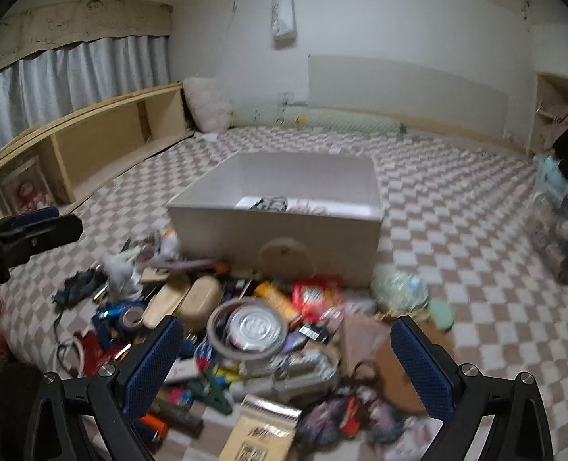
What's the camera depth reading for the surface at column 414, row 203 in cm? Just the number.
52.7
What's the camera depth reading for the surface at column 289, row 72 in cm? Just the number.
112.8
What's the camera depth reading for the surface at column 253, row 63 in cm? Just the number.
113.1
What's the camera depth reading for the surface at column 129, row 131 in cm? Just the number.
100.4
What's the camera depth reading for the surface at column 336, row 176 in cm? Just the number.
51.0
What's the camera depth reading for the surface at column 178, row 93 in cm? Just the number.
98.1
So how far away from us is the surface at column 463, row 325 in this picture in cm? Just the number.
24.7
